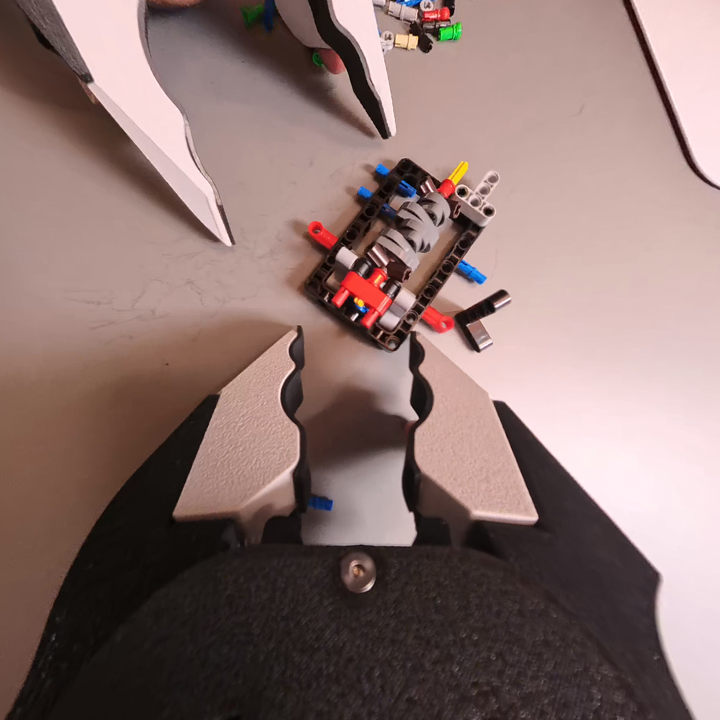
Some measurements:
The distance from the camera to the point at column 200, row 300 comes out to 154 millimeters.
The camera is separated from the black L-shaped beam near column 481, row 315 by 137 millimeters.
Along the camera's viewing axis, the assembly near column 397, row 249 is 134 millimeters out.
The distance from the camera to the small blue pin near column 321, row 502 comes out to 146 millimeters.
The small blue pin near column 321, row 502 lies at a distance from the black L-shaped beam near column 481, row 315 of about 116 millimeters.
From where the picture was taken, the point at column 106, row 416 is about 148 millimeters away.
The depth of the point at column 432, row 221 is 145 millimeters.
